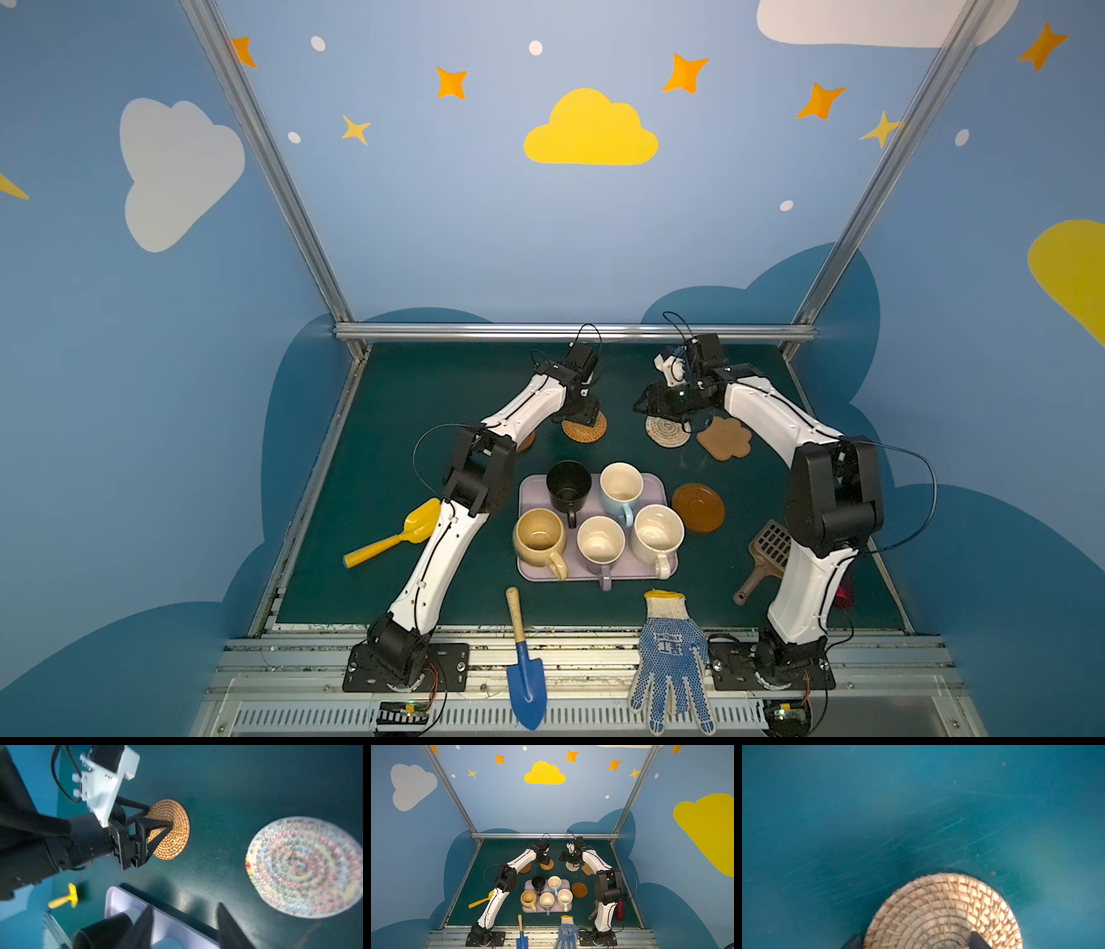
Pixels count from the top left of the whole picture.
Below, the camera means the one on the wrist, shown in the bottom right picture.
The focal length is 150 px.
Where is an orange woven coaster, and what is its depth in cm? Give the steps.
Pixel: (942, 918)
Edge pixels: (870, 923), (1017, 923)
Apparent size = 1017 - 870 = 147 px
Real size ~ 9.0 cm
Depth = focal length * real size / apparent size = 150 * 9.0 / 147 = 9.2 cm
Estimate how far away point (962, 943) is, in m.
0.088
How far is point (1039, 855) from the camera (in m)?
0.102
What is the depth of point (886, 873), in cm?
9.7
